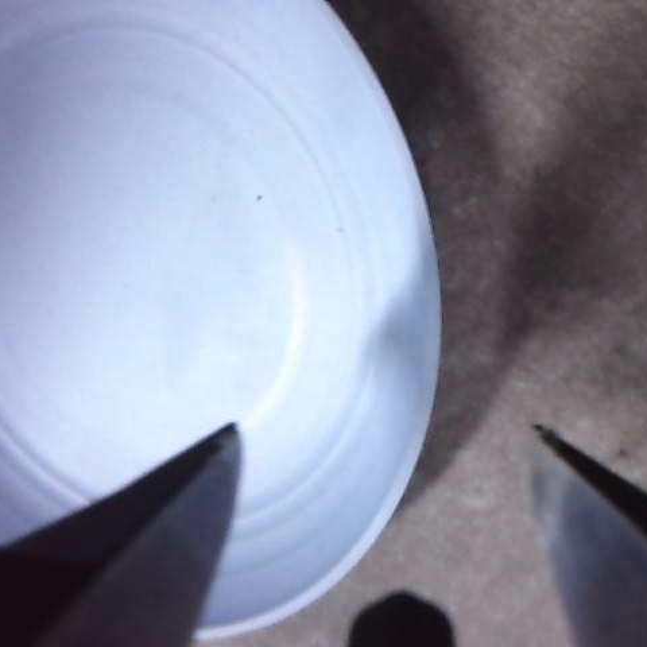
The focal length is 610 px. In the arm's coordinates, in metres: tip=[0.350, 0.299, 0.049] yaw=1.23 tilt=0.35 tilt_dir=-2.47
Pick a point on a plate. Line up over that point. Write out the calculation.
Plate: pixel (196, 245)
Going straight down, the gripper lands at: (406, 422)
Gap right in the picture: about -0.067 m
Gap up in the picture: about 0.039 m
Picture right, in the arm's axes = (cos(yaw), sin(yaw)) = (cos(1.23), sin(1.23)) = (0.334, 0.942)
Picture up, in the arm's axes = (-sin(yaw), cos(yaw)) = (-0.942, 0.334)
Move = gap right * picture right + gap up * picture up = -0.067 * (0.334, 0.942) + 0.039 * (-0.942, 0.334) = (-0.059, -0.050) m
Goal = tip + move = (0.350, 0.299) + (-0.059, -0.050) = (0.291, 0.249) m
Distance to move = sqrt((-0.059)^2 + (-0.050)^2) = 0.077 m
Lined up before the move (within 0.02 m)? 0.077 >= 0.02, so no
